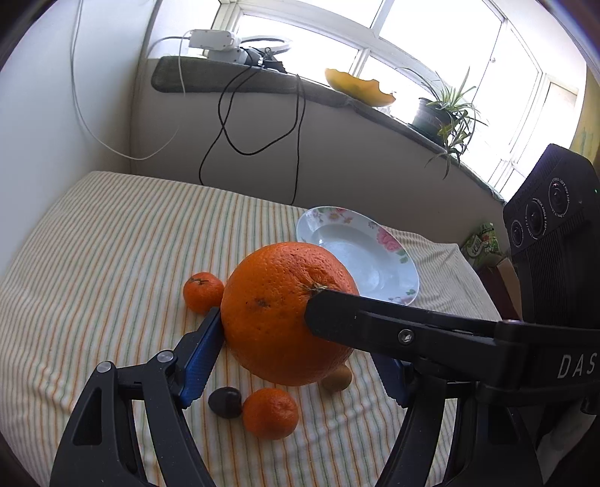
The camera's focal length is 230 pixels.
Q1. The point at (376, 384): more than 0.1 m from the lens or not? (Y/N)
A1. Y

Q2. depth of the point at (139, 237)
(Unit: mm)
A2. 215 mm

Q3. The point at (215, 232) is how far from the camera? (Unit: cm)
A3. 26.2 cm

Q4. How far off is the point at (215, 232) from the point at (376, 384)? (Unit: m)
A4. 0.242 m

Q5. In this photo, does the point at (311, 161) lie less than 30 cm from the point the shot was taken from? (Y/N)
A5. N

